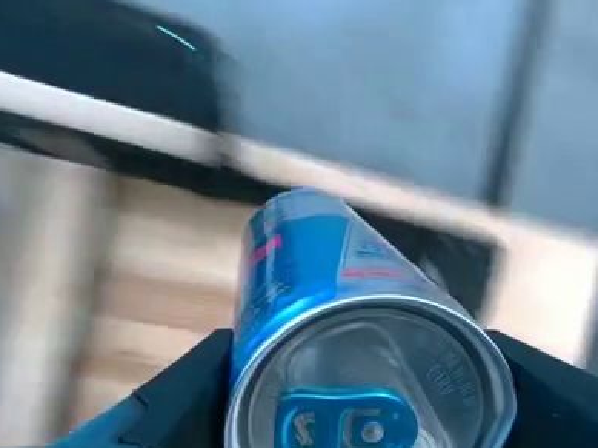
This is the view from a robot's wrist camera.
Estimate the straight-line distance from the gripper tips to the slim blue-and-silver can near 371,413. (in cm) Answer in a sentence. The straight-line distance between the gripper tips and the slim blue-and-silver can near 371,413 is 3 centimetres.
